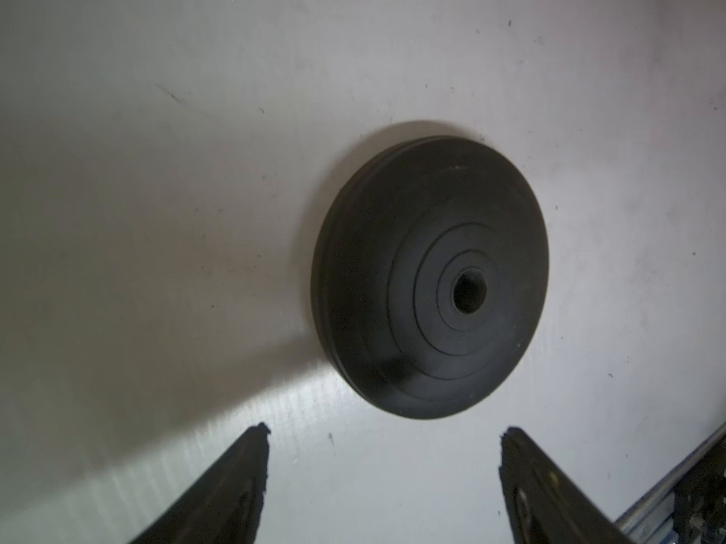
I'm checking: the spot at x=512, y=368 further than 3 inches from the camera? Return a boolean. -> true
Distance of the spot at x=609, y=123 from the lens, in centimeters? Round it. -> Estimated at 16 centimeters.
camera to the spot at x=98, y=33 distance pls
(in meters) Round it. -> The depth is 0.09 meters.
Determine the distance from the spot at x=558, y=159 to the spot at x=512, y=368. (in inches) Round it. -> Straight line: 4 inches.
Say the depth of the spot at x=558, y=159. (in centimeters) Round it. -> Maybe 15 centimeters.
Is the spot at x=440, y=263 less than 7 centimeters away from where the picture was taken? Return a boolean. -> false
